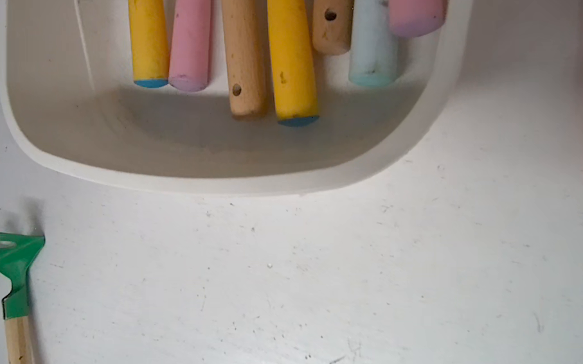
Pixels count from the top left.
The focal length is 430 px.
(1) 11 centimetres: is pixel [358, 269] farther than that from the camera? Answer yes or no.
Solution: Yes.
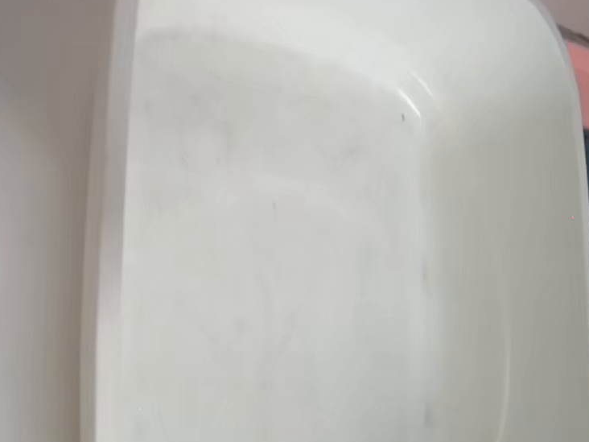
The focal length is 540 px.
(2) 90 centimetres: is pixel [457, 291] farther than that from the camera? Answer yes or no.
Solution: No.
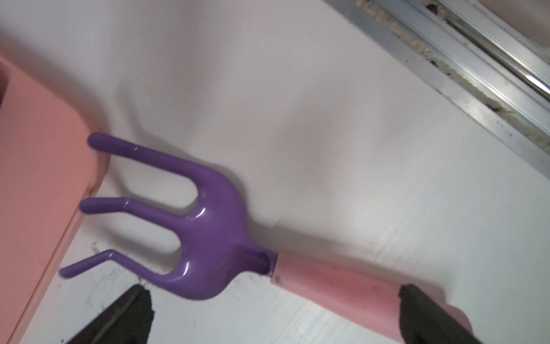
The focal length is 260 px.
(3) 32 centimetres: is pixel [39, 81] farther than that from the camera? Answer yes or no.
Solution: No.
